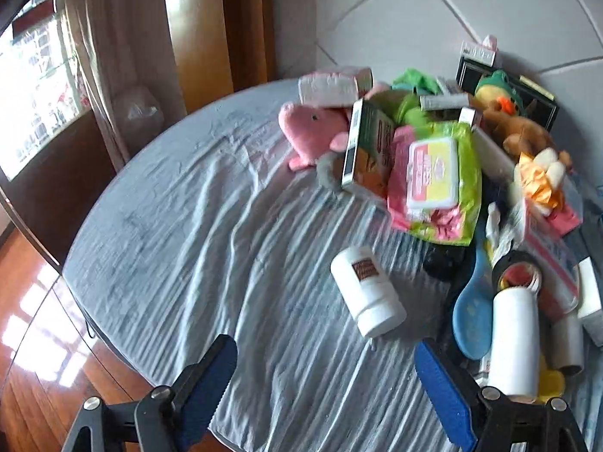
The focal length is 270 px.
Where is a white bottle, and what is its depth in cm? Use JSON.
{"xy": [367, 298], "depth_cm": 21.4}
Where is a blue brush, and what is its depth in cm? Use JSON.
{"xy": [471, 317], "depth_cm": 19.6}
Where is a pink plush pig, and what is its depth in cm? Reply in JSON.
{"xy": [311, 131], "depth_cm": 32.3}
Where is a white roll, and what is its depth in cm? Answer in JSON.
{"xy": [514, 339], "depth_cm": 16.4}
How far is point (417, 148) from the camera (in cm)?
27.9
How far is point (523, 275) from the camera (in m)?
0.191
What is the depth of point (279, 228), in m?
0.304
